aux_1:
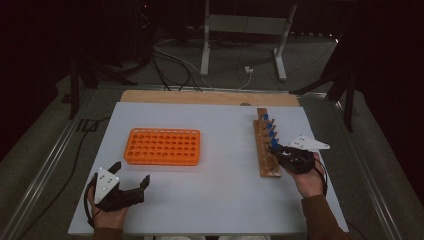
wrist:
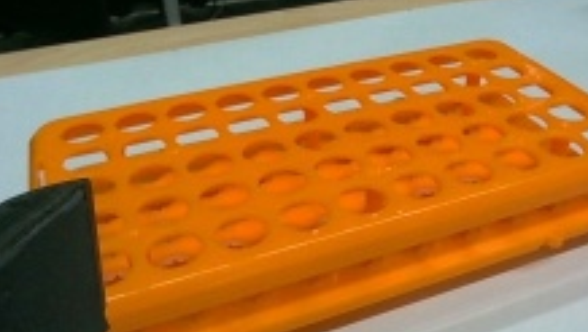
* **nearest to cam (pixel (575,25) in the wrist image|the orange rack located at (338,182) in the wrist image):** The orange rack located at (338,182) in the wrist image
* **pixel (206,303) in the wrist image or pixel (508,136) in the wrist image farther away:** Pixel (508,136) in the wrist image
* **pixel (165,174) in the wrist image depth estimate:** 9in
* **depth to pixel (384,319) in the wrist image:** 9in
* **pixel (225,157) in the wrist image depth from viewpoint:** 9in
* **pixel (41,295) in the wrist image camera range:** 3in
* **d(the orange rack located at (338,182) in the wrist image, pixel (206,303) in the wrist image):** 3in
